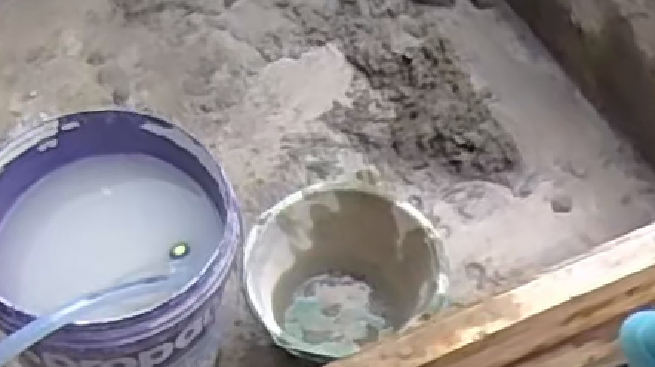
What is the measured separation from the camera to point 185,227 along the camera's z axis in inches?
39.90

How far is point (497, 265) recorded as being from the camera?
1.334 meters

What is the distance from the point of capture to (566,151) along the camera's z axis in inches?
56.94

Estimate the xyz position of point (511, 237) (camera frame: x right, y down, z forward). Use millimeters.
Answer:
(290, 86, 1361)

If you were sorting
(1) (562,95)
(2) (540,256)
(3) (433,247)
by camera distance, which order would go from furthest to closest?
(1) (562,95)
(2) (540,256)
(3) (433,247)

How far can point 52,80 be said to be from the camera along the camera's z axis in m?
1.465

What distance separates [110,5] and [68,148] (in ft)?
2.027

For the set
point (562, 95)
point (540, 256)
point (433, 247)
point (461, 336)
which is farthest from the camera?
point (562, 95)

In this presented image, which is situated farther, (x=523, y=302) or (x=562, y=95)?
(x=562, y=95)

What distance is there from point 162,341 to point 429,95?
0.725 metres

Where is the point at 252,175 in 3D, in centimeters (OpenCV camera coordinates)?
(-12.6, -1.4, 139.5)

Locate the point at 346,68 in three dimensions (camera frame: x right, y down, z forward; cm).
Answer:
(3.2, -20.7, 151.5)

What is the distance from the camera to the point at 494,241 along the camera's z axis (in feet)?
4.453

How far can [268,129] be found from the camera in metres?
1.450

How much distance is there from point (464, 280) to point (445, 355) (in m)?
0.408

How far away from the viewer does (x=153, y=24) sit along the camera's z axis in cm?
153.2

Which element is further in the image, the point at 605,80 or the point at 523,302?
the point at 605,80

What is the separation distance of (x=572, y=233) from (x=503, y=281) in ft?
0.474

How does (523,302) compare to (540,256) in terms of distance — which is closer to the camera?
(523,302)

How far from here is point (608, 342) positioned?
4.025 ft

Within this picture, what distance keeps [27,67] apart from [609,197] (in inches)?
40.72

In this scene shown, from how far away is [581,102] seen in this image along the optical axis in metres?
1.494

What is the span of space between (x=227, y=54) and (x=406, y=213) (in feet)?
1.770
